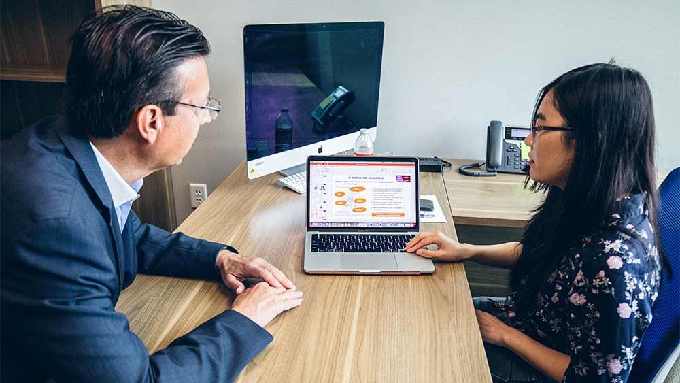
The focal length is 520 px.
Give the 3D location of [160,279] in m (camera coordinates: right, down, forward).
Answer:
(-0.44, 0.21, 1.25)

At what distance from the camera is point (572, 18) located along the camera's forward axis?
2021 millimetres

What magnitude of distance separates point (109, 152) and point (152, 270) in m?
0.37

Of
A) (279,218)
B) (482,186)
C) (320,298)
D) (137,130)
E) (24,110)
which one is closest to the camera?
(137,130)

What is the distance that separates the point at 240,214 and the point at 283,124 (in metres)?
0.35

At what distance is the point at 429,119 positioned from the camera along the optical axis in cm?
224

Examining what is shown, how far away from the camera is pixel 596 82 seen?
43.5 inches

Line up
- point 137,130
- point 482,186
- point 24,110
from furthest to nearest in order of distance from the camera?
point 24,110
point 482,186
point 137,130

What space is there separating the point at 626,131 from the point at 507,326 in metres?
0.52

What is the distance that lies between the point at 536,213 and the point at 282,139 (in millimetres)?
849

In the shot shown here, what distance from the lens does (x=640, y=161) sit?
1114mm

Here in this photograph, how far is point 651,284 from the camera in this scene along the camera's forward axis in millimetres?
1040

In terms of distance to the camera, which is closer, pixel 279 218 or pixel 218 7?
pixel 279 218

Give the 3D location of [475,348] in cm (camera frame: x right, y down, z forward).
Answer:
(27, 31, 103)

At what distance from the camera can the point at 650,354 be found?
1039mm

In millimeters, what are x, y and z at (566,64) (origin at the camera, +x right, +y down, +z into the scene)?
(914, -511, 2086)

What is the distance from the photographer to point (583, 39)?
2043mm

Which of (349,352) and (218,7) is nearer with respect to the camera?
(349,352)

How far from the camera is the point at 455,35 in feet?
6.91

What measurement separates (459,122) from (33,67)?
186 centimetres

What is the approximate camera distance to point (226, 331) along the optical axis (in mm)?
998

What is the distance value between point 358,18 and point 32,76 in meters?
1.35
